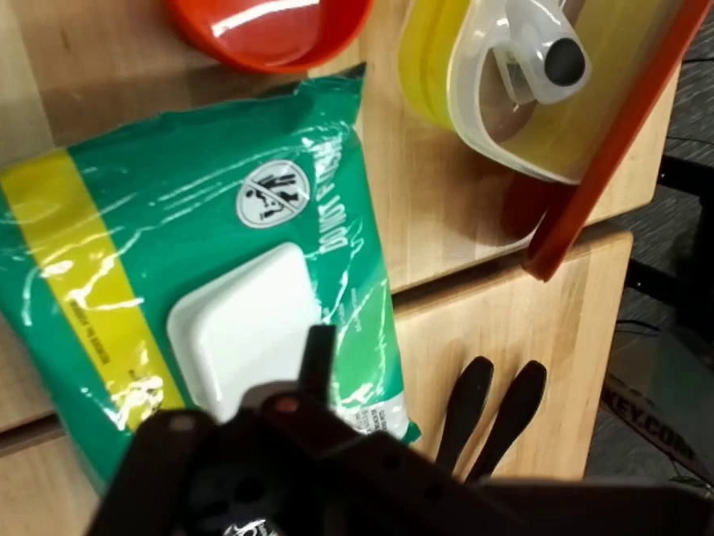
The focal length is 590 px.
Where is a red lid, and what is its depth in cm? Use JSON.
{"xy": [262, 34], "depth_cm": 21.0}
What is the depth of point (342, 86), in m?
0.234
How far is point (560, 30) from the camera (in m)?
0.278
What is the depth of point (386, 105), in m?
0.289
